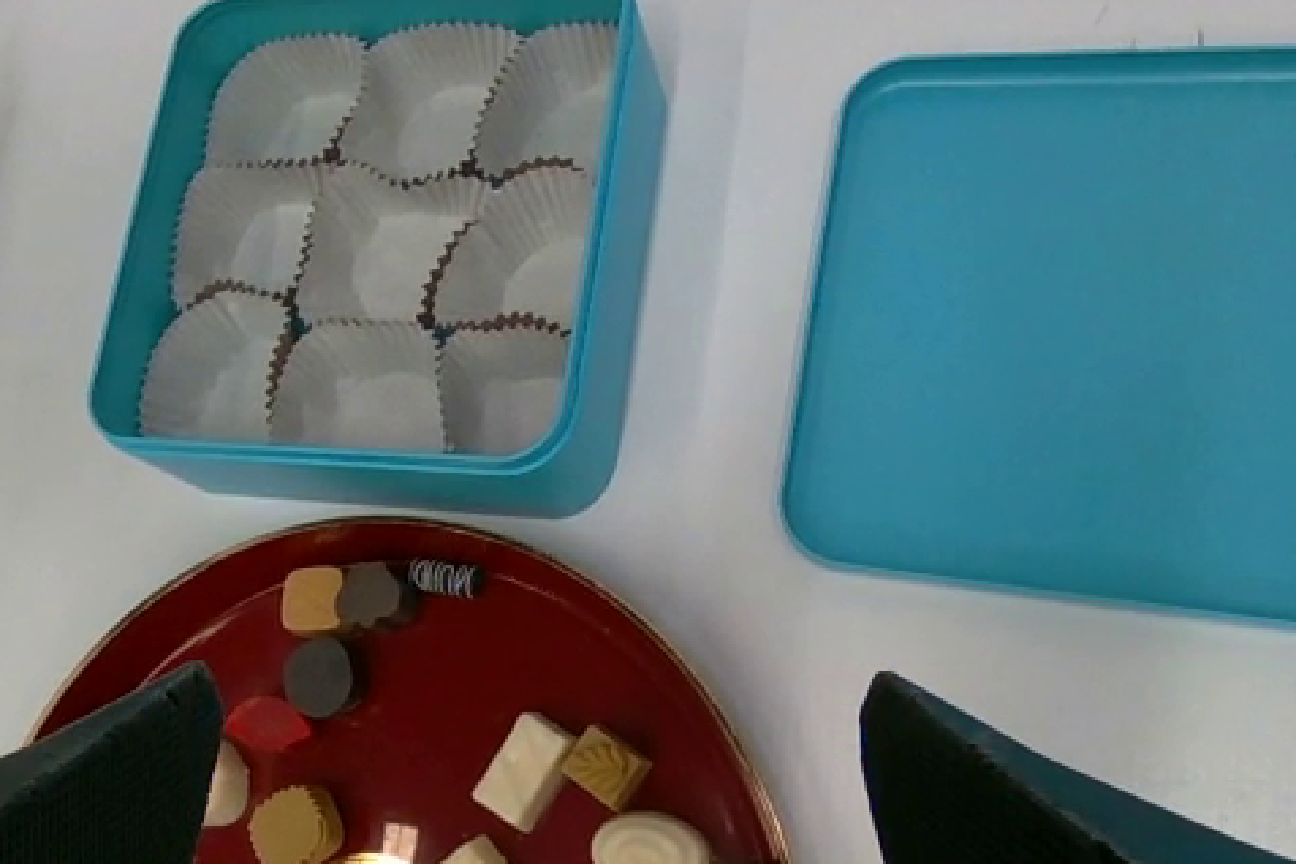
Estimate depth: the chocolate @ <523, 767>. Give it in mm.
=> Around 345 millimeters.
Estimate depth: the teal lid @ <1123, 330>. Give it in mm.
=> Around 339 millimeters.
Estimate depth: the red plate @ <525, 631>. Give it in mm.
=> Around 369 millimeters.
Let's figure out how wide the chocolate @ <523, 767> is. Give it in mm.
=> Around 22 millimeters.
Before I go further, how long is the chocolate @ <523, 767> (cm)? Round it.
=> Around 3 centimeters.
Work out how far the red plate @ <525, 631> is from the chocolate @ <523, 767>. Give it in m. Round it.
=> Around 0.05 meters.
